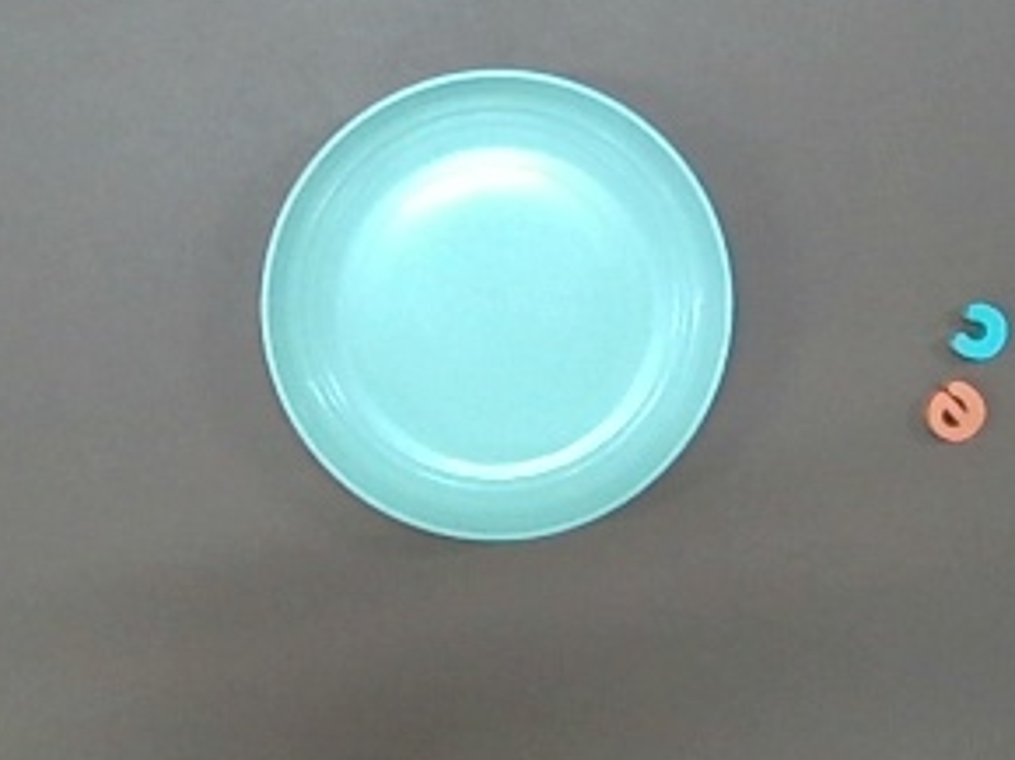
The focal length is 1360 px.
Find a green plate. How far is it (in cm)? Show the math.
Location: (495, 302)
Opposite edges: (260, 306), (733, 306)
Span in the image = 733 − 260 = 473 px
Real span ≈ 19.8 cm
Depth = focal length × real span / span in the image = 1360 × 19.8 / 473 = 56.9 cm
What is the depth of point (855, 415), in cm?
60.2
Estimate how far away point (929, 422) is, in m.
0.600
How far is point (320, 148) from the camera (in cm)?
58.6
